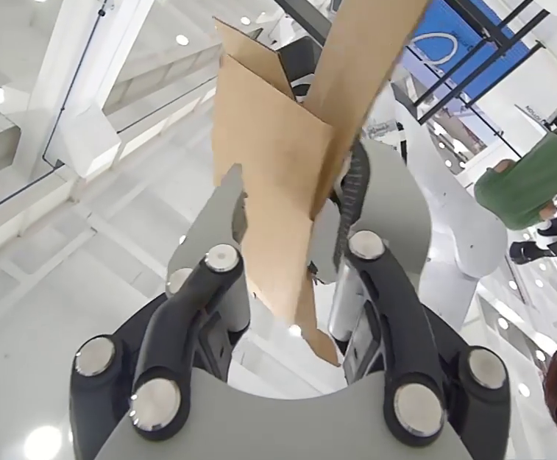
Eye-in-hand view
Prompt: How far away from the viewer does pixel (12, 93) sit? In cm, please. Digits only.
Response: 343.0

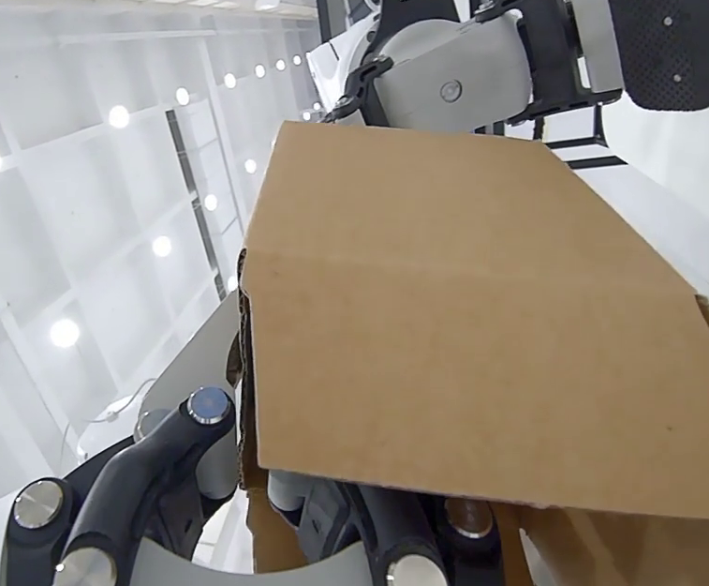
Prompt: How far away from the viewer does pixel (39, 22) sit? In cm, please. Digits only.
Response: 341.2

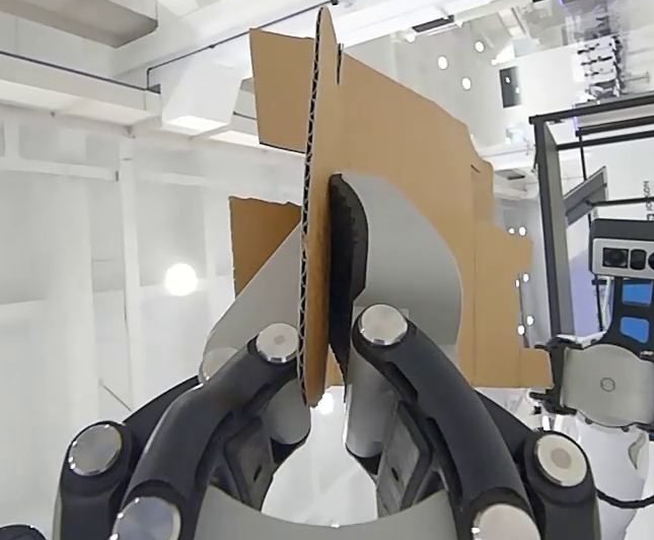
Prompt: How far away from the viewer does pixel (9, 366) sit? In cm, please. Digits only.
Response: 321.5

